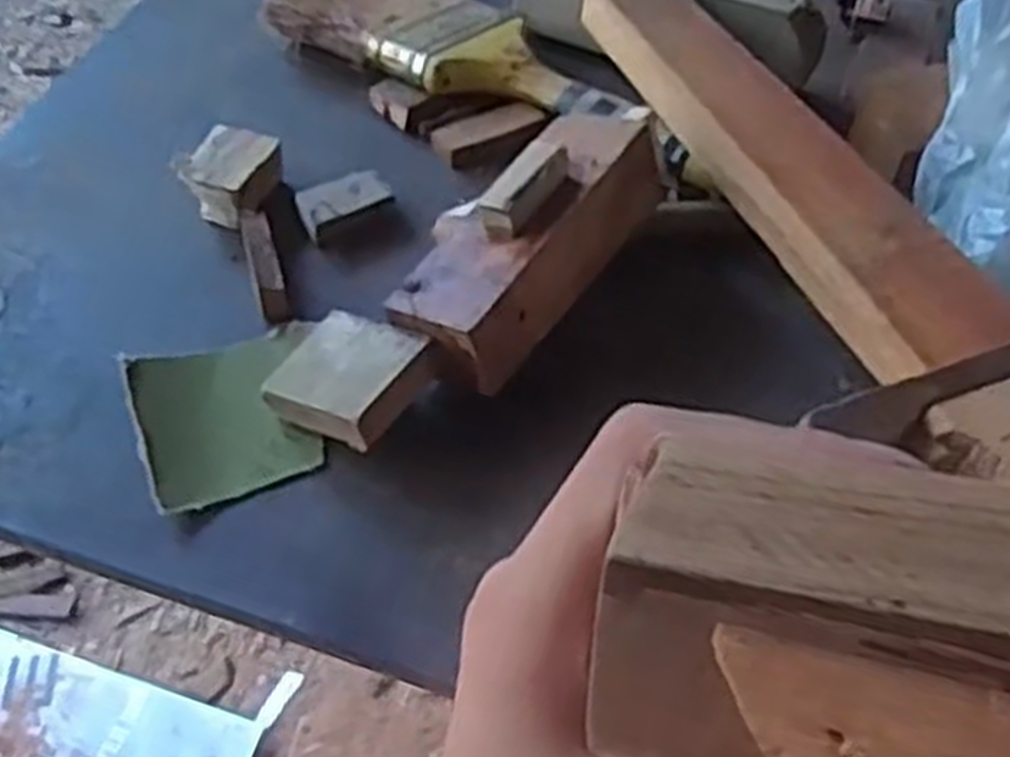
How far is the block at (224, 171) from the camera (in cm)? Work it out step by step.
Edge pixels: (275, 138), (202, 219)
Physical span ≈ 3.9 cm
Apparent span = √((275 - 202)² + (219 - 138)²) = 109 px
Focal length ≈ 1150 px
Distance = focal length × physical span / apparent span = 1150 × 3.9 / 109 = 41.1 cm
